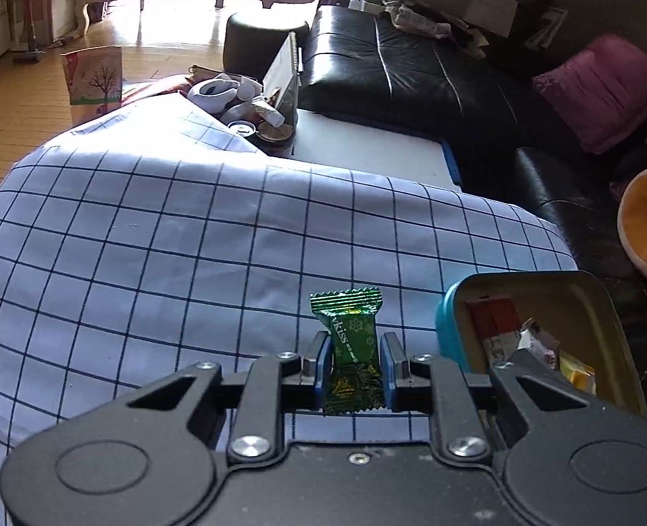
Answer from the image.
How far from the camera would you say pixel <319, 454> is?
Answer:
Roughly 6.0 cm.
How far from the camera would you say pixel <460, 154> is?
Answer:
Roughly 108.1 cm.
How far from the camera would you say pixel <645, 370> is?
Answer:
Roughly 57.4 cm.
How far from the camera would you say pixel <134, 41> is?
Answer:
Roughly 180.8 cm.
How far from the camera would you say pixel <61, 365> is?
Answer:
Roughly 20.7 cm.
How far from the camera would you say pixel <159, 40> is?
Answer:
Roughly 183.7 cm.
